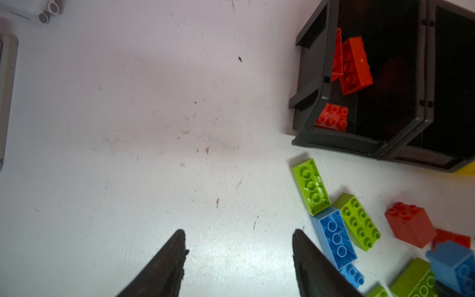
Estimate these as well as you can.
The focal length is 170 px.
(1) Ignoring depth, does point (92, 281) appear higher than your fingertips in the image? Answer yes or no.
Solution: no
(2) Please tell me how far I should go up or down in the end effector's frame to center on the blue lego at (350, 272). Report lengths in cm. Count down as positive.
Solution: 13.9
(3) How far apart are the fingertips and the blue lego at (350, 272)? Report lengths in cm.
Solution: 20.6
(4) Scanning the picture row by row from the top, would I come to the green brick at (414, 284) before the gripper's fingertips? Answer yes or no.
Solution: no
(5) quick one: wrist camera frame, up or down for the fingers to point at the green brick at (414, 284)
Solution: down
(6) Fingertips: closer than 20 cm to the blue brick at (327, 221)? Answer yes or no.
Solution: yes
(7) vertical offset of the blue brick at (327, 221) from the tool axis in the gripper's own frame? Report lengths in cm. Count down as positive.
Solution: 9.0
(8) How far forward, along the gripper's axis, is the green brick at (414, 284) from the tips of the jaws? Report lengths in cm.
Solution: 5.8
